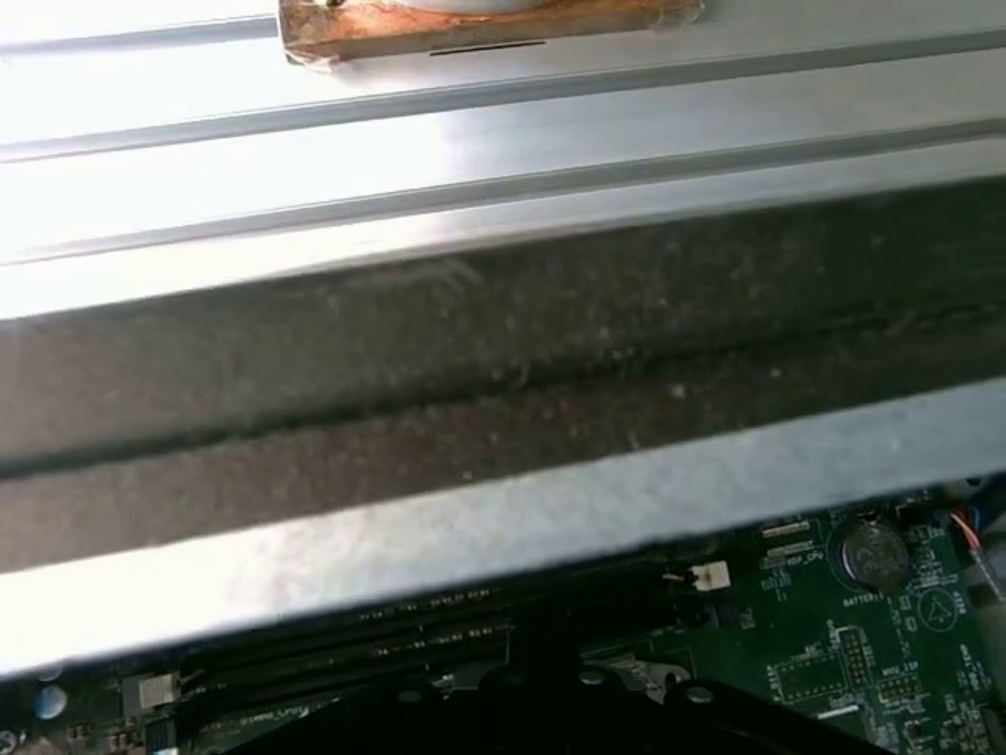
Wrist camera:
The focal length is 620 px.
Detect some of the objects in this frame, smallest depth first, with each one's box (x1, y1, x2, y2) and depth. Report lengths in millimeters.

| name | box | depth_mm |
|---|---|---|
| green circuit board | [35, 510, 997, 755] | 180 |
| brown wooden block | [280, 0, 701, 64] | 220 |

